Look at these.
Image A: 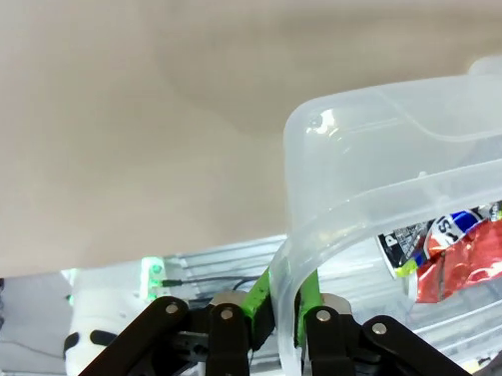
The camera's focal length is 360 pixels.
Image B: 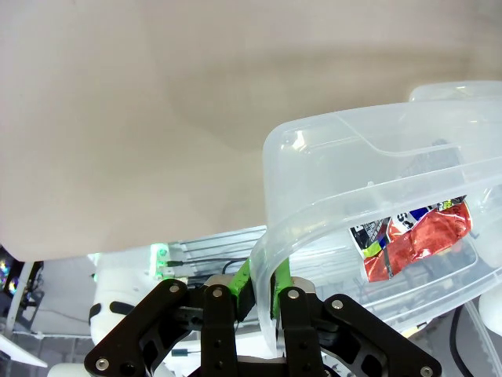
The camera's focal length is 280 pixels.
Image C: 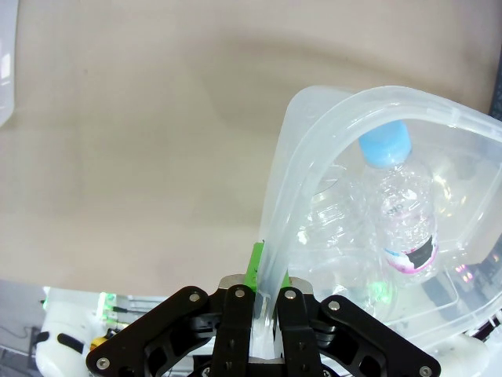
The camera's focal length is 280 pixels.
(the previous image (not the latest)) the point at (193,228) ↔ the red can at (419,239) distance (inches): 11.2
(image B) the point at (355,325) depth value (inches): 3.7
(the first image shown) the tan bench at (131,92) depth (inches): 11.0
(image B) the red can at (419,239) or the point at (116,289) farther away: point at (116,289)
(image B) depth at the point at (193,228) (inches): 15.3
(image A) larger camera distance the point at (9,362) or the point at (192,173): point at (9,362)
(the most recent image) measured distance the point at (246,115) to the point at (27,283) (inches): 18.1
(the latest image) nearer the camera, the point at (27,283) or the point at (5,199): point at (5,199)
